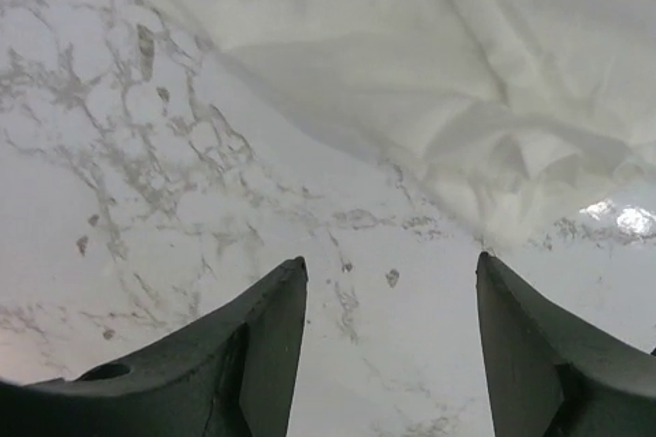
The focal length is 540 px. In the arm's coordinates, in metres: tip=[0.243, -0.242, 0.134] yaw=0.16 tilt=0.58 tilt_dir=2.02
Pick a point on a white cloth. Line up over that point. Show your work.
White cloth: pixel (529, 36)
Spot straight below the gripper: (437, 162)
Offset right in the image ~ 0.039 m
Offset up in the image ~ 0.059 m
Image right, in the arm's axes = (cos(yaw), sin(yaw)) = (cos(0.16), sin(0.16)) = (0.987, 0.159)
Image up, in the arm's axes = (-sin(yaw), cos(yaw)) = (-0.159, 0.987)
Move = offset right * image right + offset up * image up = 0.039 * (0.987, 0.159) + 0.059 * (-0.159, 0.987) = (0.029, 0.064) m
Goal = tip + move = (0.243, -0.242) + (0.029, 0.064) = (0.272, -0.178) m
Length of the move = sqrt(0.029**2 + 0.064**2) = 0.070 m
Already lined up (within 0.02 m)? 0.070 >= 0.02, so no
